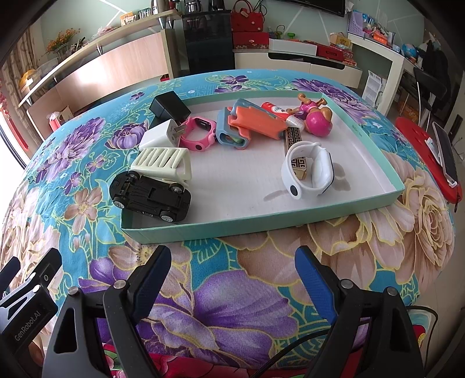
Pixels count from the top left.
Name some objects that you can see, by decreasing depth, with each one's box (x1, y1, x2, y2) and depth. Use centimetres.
1. pink wristband: [180, 116, 216, 151], 21.8 cm
2. black cube: [150, 91, 191, 125], 21.8 cm
3. pink doll: [287, 93, 332, 137], 19.4 cm
4. orange plastic toy: [228, 106, 287, 140], 18.8 cm
5. white power adapter: [139, 119, 187, 150], 17.8 cm
6. white smart watch: [281, 141, 334, 199], 14.9 cm
7. black toy car: [109, 171, 191, 222], 14.0 cm

